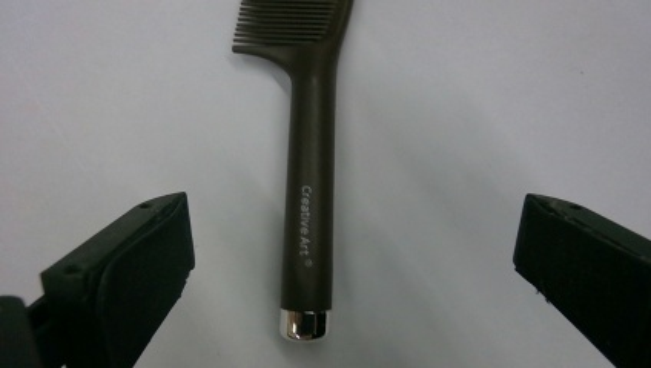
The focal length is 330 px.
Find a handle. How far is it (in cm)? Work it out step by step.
Position in the image: (306, 295)
Endpoints: (305, 310), (315, 74)
Size in the image = √((315 - 305)² + (310 - 74)²) = 236 px
Actual size ≈ 9.0 cm
Depth = focal length · actual size / size in the image = 330 · 9.0 / 236 = 12.6 cm
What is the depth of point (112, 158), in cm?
13.6
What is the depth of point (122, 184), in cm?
13.4
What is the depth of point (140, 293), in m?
0.06
